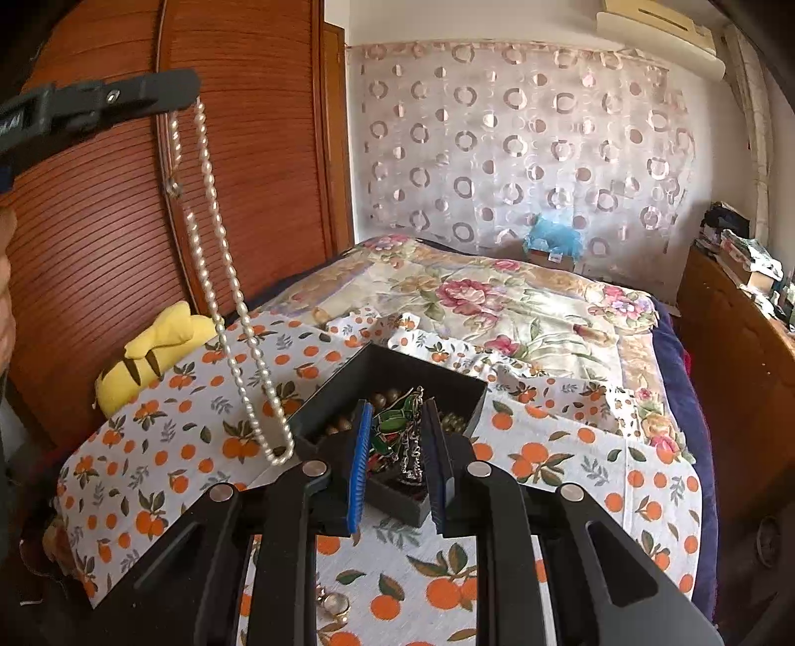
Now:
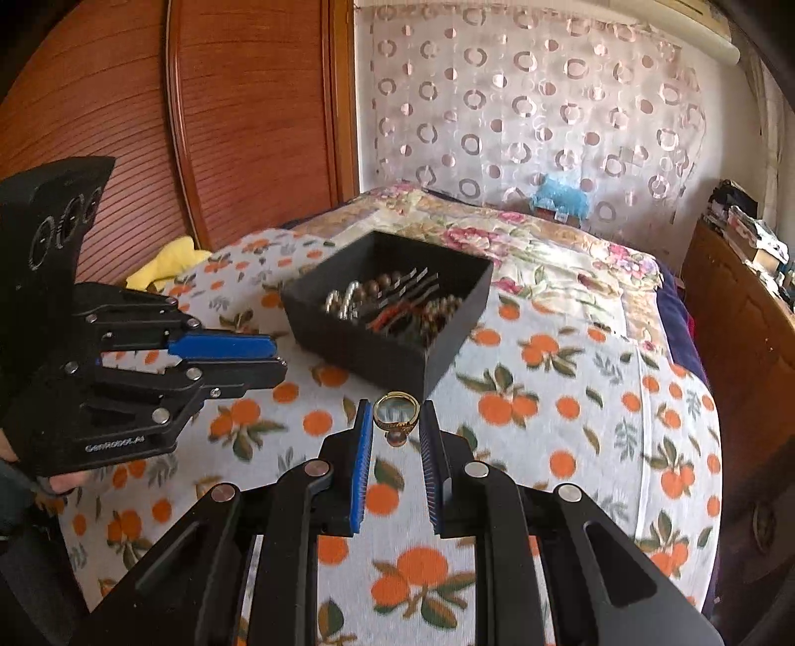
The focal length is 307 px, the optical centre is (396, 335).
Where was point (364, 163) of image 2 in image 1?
[358, 209]
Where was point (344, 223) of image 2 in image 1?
[339, 280]
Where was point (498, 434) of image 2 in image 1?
hidden
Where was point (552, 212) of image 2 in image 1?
[546, 254]
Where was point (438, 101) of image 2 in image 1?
[430, 143]
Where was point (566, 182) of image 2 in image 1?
[559, 221]
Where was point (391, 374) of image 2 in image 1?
[391, 507]
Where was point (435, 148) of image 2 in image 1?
[428, 193]
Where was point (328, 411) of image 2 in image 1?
hidden
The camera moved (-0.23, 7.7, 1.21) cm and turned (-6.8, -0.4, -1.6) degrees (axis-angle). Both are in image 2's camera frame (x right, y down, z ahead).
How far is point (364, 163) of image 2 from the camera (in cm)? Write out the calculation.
In image 1: (358, 209)
Lens distortion: too large to triangulate
Estimated depth ≈ 213.9 cm
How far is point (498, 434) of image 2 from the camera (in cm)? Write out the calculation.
In image 1: hidden, so can't triangulate
Estimated depth ≈ 19.1 cm
